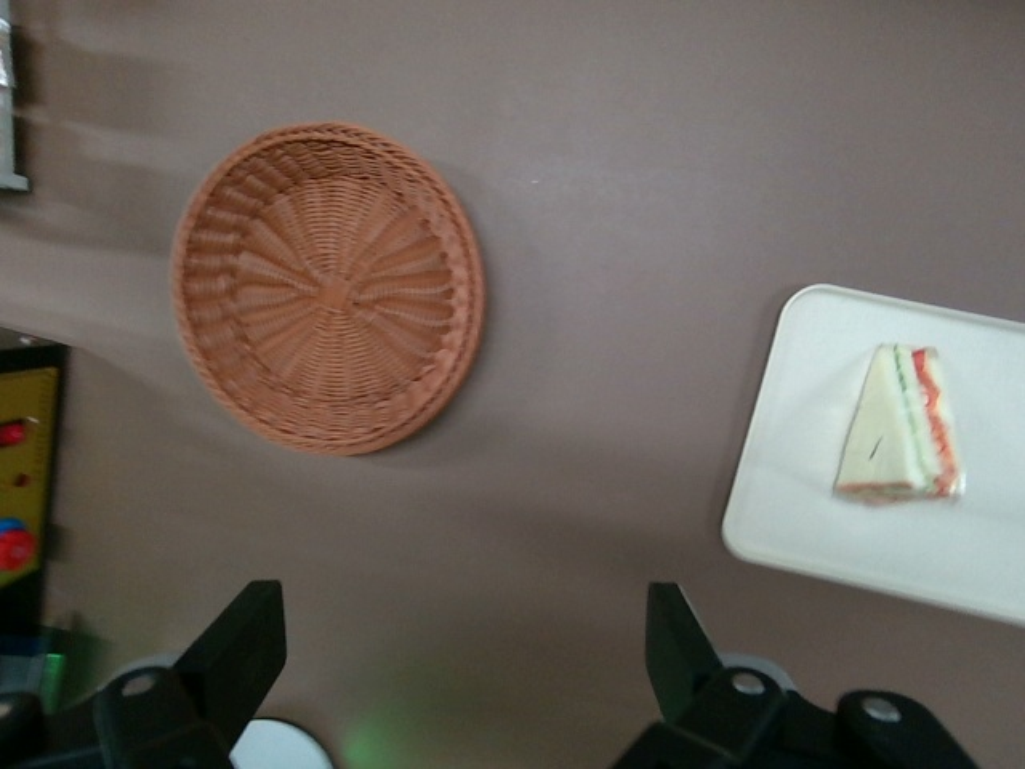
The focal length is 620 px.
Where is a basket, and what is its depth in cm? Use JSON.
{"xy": [327, 287], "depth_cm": 59.4}
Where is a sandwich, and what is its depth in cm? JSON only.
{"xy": [900, 423], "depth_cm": 50.1}
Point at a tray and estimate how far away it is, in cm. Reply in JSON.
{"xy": [799, 531], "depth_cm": 58.7}
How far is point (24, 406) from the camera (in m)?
0.607
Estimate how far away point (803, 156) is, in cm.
54.0
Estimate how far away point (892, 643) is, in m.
0.595
